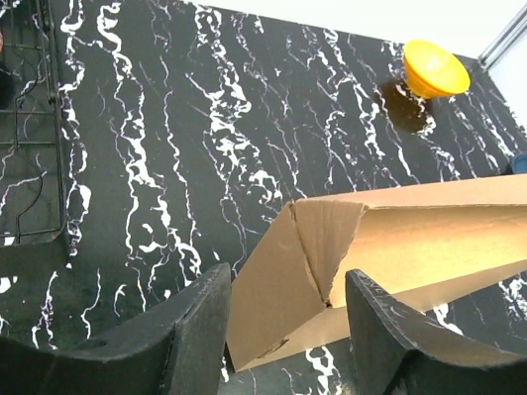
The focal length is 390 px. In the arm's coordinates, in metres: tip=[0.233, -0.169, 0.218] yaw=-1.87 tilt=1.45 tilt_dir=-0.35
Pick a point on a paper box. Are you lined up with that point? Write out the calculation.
Paper box: pixel (436, 243)
Going straight down, the gripper lands at: (202, 380)
Offset right in the picture ≈ 0.098 m
Offset up in the picture ≈ 0.049 m
Picture right, in the arm's axes = (cos(yaw), sin(yaw)) = (cos(-1.87), sin(-1.87)) = (-0.295, -0.956)
Picture up, in the arm's axes = (-sin(yaw), cos(yaw)) = (0.956, -0.295)
Move = offset right × picture right + offset up × picture up = 0.098 × (-0.295, -0.956) + 0.049 × (0.956, -0.295) = (0.018, -0.108) m
Goal = tip + move = (0.233, -0.169) + (0.018, -0.108) = (0.251, -0.277) m
Length of the move = √(0.018² + (-0.108)²) = 0.109 m
Lined up (within 0.02 m)? 0.109 ≥ 0.02, so no
